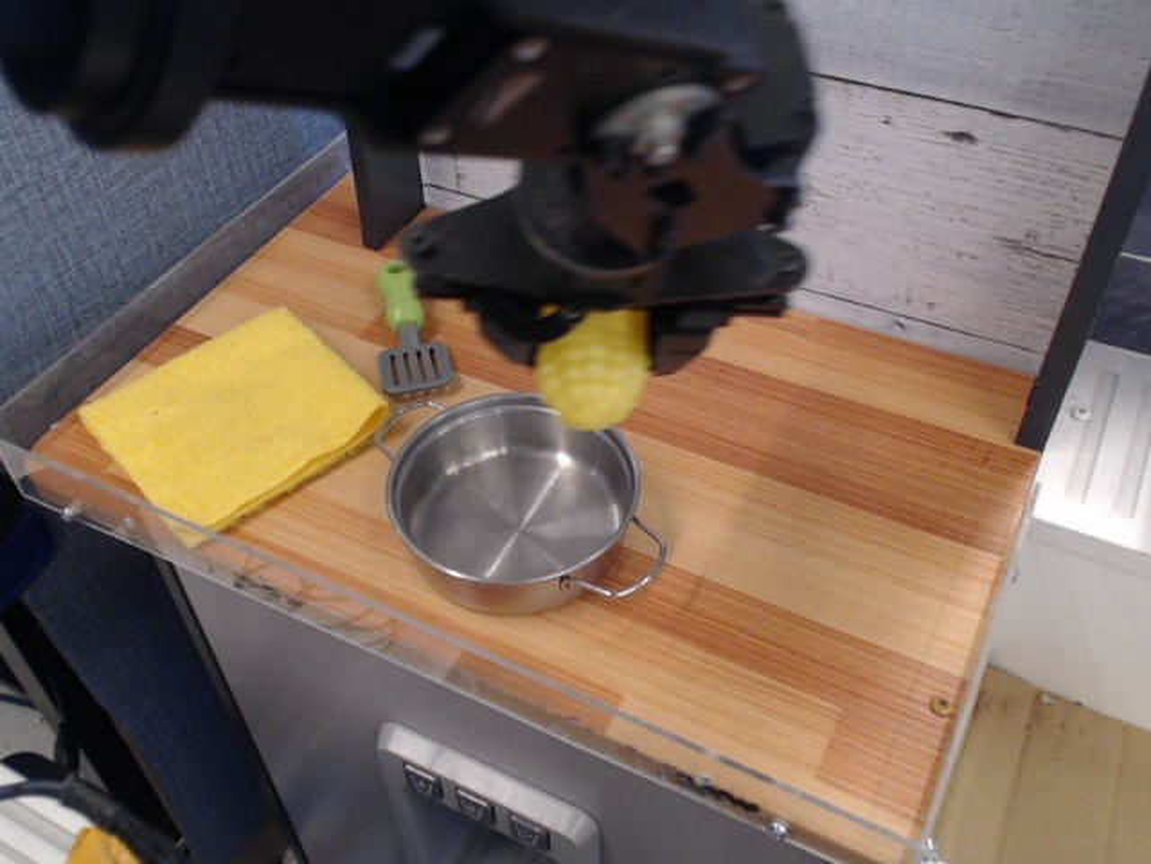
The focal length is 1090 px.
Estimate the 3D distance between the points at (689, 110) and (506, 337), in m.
0.144
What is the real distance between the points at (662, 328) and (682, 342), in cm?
0.7
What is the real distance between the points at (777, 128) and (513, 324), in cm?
11.0
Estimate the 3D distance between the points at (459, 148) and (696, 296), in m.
0.126
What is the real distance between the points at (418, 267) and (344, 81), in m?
0.132
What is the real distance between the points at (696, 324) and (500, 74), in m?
0.153
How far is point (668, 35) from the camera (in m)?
0.143
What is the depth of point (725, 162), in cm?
17.9
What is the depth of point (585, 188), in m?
0.195
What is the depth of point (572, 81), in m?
0.146
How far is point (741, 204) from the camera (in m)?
0.201
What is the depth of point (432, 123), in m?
0.148
